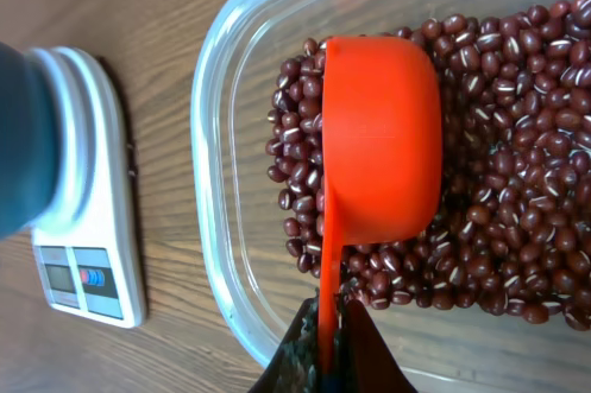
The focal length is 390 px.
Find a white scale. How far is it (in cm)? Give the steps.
Location: (82, 233)
Endpoints: (62, 48), (94, 320)
Span in pixels = √((94 - 62)² + (320 - 48)²) = 274 px
Actual span ≈ 21.6 cm
Depth = focal length · actual span / span in pixels = 390 · 21.6 / 274 = 30.7 cm
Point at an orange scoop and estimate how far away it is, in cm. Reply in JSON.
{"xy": [382, 103], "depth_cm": 9.9}
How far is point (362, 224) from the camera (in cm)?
10.4
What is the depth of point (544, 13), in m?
0.112
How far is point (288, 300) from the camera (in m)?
0.206
